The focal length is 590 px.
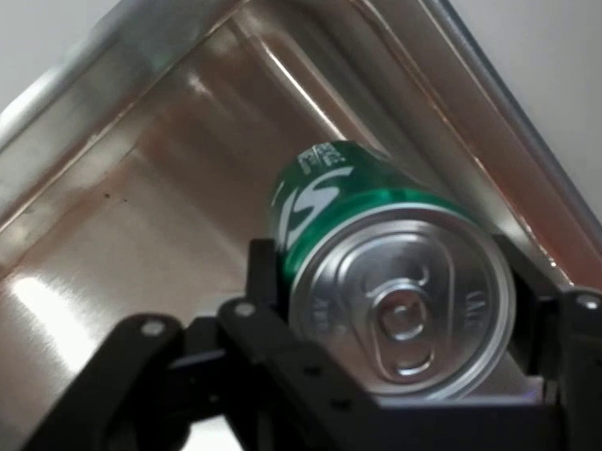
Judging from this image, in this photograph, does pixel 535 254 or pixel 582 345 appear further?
pixel 535 254

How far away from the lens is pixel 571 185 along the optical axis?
0.348m

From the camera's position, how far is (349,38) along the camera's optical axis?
11.25 inches

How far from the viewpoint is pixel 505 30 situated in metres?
0.305

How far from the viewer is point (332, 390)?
0.301 ft

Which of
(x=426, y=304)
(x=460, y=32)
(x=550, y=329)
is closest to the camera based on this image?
(x=550, y=329)

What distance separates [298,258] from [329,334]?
21 mm

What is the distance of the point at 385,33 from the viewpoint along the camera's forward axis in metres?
0.289

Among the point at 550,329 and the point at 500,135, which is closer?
the point at 550,329

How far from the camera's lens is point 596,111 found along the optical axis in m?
0.335

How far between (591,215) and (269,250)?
0.898 ft

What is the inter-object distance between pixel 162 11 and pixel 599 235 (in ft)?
0.924

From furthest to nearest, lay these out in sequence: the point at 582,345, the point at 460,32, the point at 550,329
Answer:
1. the point at 460,32
2. the point at 550,329
3. the point at 582,345

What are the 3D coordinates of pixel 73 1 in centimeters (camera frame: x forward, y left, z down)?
(25.2, 10.0, -9.9)

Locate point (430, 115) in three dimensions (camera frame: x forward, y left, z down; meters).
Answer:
(0.312, -0.067, -0.058)

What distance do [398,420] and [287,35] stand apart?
224 millimetres

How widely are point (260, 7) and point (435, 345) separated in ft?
0.597

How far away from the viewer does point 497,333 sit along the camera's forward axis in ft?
0.497

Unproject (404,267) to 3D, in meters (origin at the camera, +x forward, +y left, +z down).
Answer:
(0.148, -0.026, 0.010)

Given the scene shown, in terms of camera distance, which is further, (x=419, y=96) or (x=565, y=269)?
(x=565, y=269)

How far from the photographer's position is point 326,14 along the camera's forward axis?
0.278m

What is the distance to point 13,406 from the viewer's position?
1.221 feet

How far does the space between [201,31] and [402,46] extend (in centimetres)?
10.0
